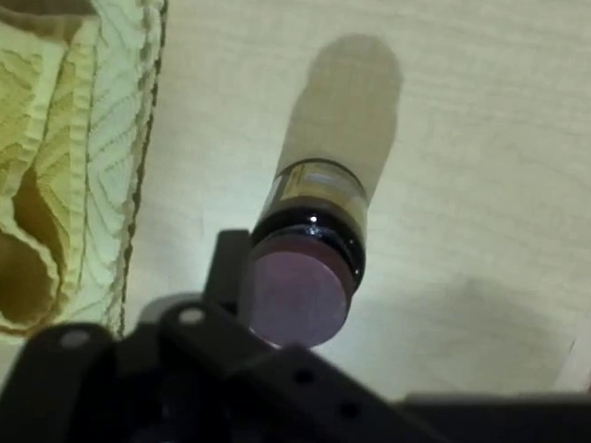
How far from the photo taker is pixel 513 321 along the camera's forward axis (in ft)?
1.074

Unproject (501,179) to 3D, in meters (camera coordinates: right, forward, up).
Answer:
(0.095, 0.299, 0.020)

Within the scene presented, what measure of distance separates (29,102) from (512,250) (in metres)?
0.228

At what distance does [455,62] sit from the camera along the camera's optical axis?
281mm

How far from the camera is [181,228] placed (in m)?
0.326

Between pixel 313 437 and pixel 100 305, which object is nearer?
pixel 313 437

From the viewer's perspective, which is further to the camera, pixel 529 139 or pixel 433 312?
pixel 433 312

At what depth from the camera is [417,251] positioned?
31.8cm

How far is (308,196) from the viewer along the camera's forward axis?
0.255 metres

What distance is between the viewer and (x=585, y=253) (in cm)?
30.9

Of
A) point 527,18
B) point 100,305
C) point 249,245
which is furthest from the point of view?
point 100,305

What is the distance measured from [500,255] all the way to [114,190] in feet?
0.600

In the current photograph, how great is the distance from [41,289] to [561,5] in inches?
10.34

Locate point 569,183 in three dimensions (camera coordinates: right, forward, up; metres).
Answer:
(0.125, 0.296, 0.017)

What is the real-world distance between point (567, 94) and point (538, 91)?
0.012 m

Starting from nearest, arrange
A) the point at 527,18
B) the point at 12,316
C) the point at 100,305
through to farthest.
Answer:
the point at 527,18 < the point at 12,316 < the point at 100,305

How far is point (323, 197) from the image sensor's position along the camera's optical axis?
25.7cm

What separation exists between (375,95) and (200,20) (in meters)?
0.084

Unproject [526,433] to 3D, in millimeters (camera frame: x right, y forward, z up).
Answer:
(32, 91, -29)

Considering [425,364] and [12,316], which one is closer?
[12,316]

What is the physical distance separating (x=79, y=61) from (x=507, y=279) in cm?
22.1

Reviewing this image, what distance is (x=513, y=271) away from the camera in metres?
0.317

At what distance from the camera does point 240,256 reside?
140 millimetres
